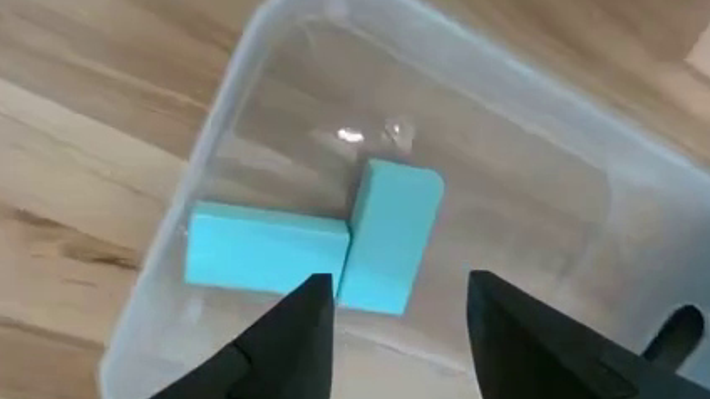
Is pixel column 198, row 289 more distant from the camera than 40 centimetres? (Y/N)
N.
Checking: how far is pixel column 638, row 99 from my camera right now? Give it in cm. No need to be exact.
Around 24 centimetres.
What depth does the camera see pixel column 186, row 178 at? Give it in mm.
Around 216 millimetres.
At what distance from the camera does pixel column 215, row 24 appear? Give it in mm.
Around 198 millimetres.
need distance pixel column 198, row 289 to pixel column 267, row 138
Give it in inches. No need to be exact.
Around 3 inches.
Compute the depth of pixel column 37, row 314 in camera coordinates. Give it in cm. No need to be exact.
Around 22 centimetres.
